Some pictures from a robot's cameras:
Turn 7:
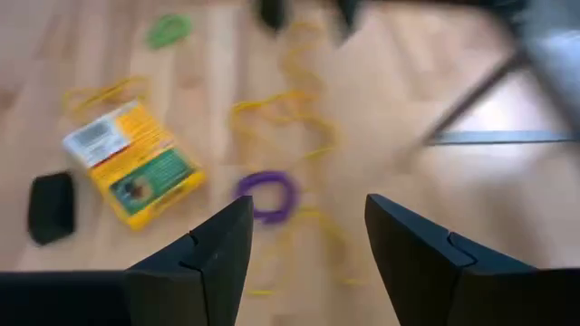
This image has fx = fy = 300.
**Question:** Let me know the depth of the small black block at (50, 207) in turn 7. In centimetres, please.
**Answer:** 20.7

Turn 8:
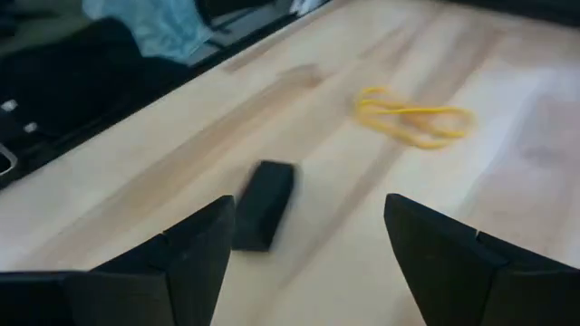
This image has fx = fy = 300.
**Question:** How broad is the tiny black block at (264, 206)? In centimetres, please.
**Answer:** 2.3

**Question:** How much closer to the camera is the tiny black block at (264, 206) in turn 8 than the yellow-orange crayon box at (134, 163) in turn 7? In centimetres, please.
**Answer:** 10.0

